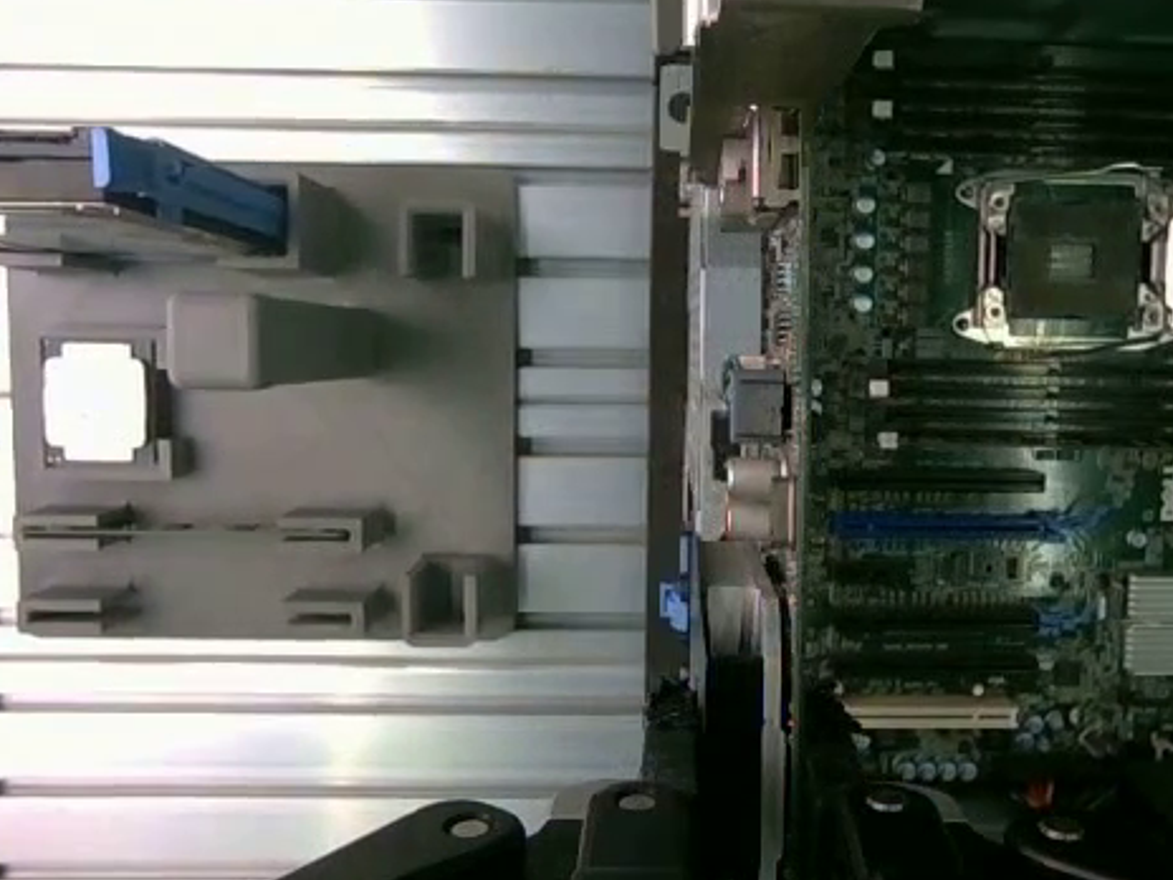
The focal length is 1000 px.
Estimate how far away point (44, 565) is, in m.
0.435
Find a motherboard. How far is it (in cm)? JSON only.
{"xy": [1080, 281], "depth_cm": 42.7}
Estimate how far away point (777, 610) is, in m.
0.137
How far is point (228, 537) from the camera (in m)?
0.424
